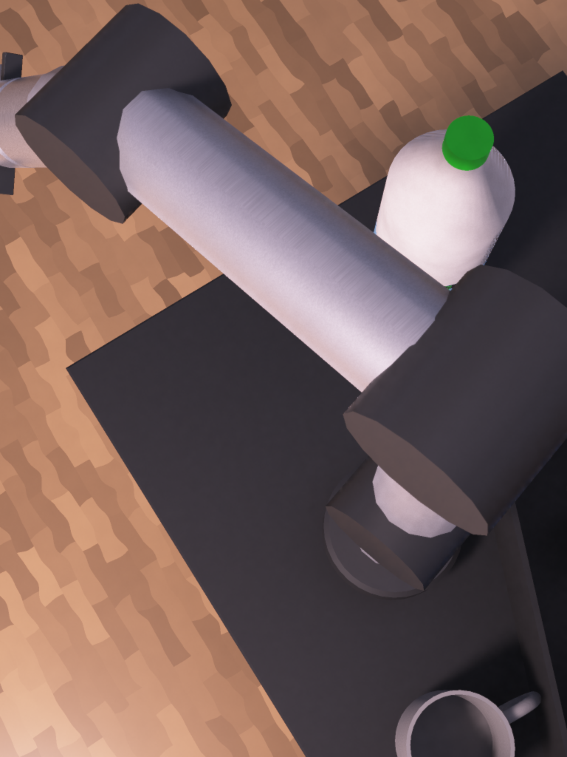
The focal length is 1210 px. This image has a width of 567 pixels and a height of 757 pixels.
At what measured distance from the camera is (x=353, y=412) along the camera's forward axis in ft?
1.781

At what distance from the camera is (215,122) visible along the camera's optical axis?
2.136 feet

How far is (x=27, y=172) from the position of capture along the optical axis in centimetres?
174.6

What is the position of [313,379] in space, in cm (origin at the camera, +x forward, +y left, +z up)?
(103.0, -2.5, -0.1)

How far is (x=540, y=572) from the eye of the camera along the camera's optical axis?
3.245ft

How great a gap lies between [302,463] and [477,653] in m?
0.209

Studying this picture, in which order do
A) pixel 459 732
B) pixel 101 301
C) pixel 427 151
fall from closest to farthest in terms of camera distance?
pixel 427 151, pixel 459 732, pixel 101 301

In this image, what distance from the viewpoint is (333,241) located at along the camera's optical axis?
586 millimetres

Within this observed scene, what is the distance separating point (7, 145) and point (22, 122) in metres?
0.111

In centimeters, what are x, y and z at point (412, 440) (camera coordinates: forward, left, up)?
(51.6, -5.5, -2.7)

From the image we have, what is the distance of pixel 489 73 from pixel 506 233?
2.654 ft

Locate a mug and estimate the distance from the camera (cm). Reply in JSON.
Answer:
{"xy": [460, 725], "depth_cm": 95.7}

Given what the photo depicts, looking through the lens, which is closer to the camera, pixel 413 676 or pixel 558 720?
pixel 558 720

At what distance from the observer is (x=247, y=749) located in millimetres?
1553

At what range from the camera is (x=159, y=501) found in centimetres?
100.2

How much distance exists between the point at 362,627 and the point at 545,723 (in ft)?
0.524

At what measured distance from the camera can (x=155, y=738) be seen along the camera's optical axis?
1.554 m

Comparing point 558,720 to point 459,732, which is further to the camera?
point 459,732
